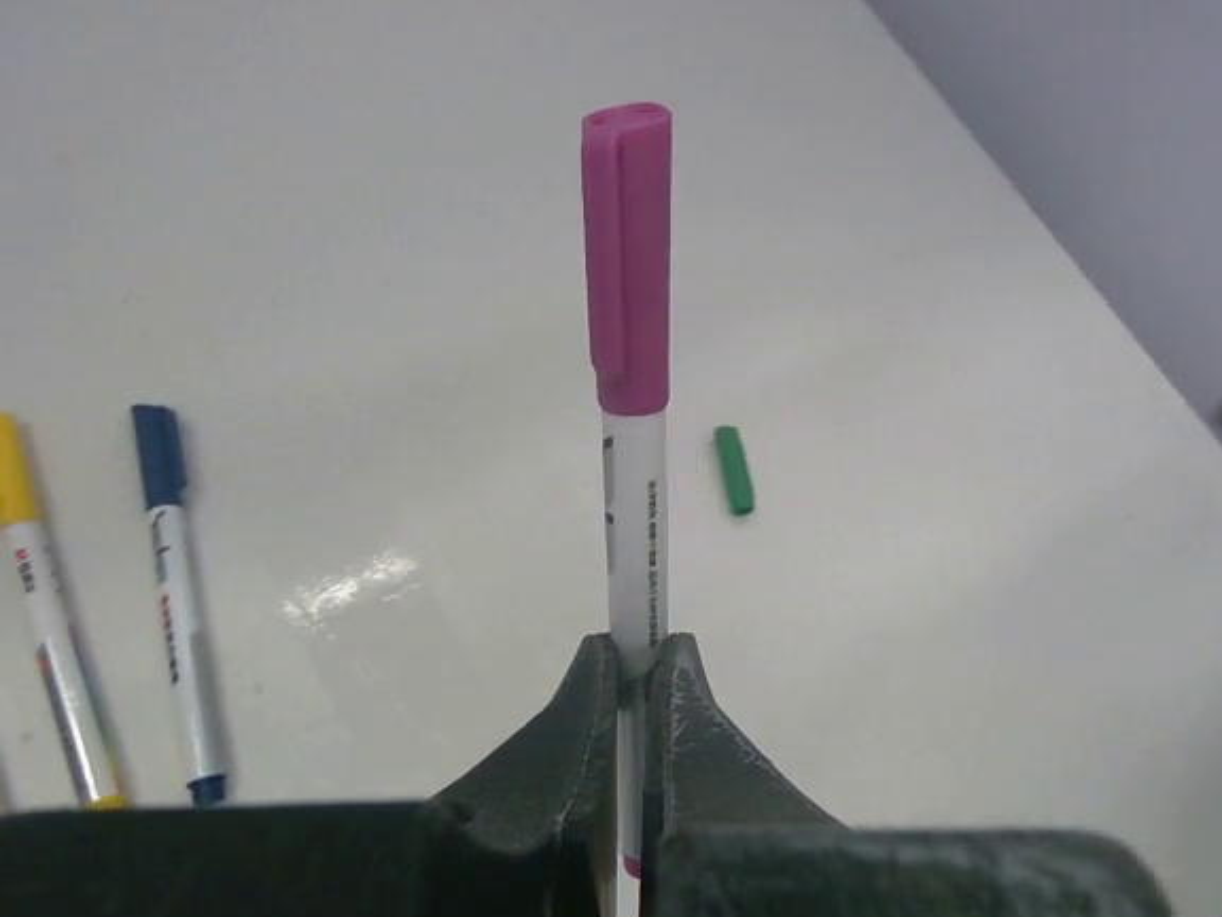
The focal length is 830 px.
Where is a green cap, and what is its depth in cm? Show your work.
Location: (732, 472)
Edges: (725, 428), (745, 515)
Size in pixels = √((745 − 725)² + (515 − 428)²) = 89 px
Actual size ≈ 4.3 cm
Distance from the camera = focal length × actual size ÷ size in pixels = 830 × 4.3 ÷ 89 = 40.1 cm
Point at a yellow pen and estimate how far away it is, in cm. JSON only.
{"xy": [54, 637], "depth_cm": 24.6}
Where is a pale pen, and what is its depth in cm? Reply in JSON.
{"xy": [633, 531], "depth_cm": 13.0}
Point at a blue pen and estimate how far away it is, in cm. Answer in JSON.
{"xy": [177, 603], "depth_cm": 26.3}
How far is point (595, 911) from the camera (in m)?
0.076
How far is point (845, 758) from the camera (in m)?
0.343
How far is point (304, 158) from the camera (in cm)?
36.9
